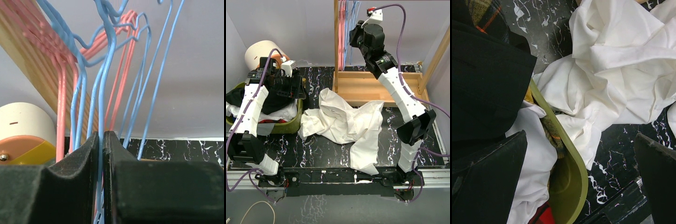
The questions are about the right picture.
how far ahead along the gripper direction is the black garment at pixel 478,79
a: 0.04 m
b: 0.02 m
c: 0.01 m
a
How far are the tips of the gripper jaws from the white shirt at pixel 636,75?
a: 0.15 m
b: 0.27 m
b
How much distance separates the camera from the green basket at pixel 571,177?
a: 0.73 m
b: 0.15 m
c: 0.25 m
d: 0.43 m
c
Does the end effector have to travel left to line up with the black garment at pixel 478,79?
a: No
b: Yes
b
